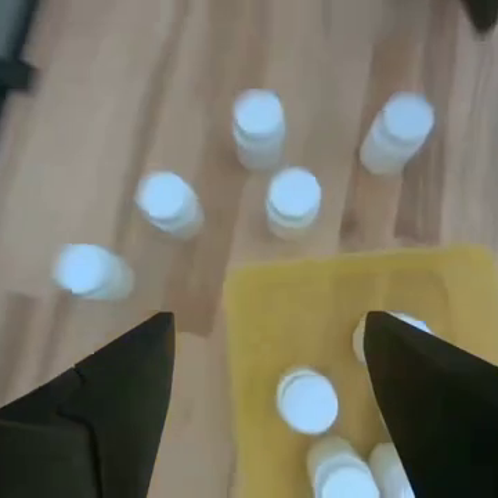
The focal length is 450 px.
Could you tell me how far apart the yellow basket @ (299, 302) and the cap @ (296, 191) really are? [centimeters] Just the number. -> 10.0
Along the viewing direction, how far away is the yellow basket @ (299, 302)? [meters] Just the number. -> 0.368
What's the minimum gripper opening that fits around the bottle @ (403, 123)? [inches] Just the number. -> 1.6
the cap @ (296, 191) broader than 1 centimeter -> Yes
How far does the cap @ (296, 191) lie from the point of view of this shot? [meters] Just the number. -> 0.314
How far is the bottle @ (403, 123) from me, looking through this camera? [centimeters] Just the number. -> 32.0
